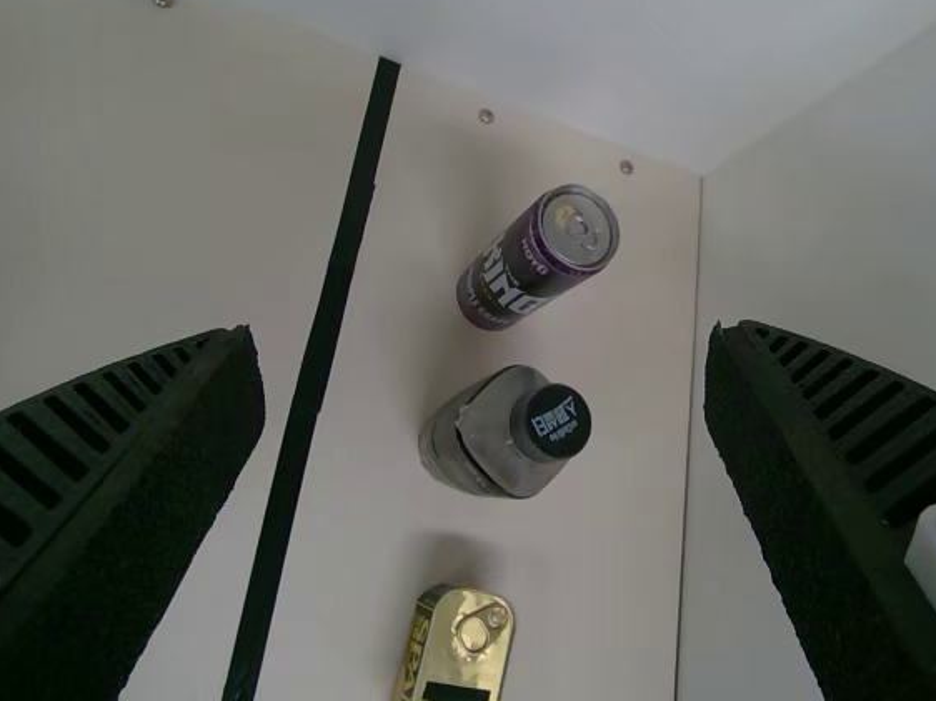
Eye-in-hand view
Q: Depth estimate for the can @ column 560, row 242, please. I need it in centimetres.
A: 38
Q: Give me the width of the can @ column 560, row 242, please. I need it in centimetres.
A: 5
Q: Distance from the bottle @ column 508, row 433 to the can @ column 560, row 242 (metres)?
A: 0.11
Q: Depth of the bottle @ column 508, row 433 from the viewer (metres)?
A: 0.35
